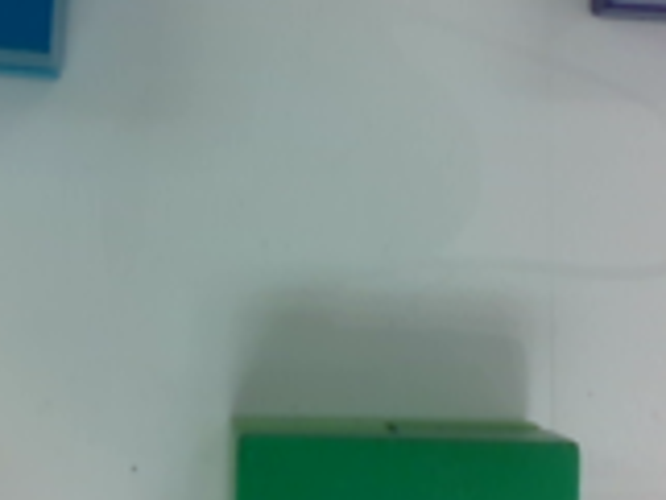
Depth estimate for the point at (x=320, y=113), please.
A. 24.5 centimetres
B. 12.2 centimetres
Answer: A
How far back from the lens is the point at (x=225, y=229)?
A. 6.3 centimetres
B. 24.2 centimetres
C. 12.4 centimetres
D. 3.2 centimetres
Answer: B
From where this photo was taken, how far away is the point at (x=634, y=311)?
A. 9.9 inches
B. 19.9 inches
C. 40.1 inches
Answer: A
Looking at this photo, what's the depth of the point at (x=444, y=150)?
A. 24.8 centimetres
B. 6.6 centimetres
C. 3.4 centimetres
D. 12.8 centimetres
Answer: A
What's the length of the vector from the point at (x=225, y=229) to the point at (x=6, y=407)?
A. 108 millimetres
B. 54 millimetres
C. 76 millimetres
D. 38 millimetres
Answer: B
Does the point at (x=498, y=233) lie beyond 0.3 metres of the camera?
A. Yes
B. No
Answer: B
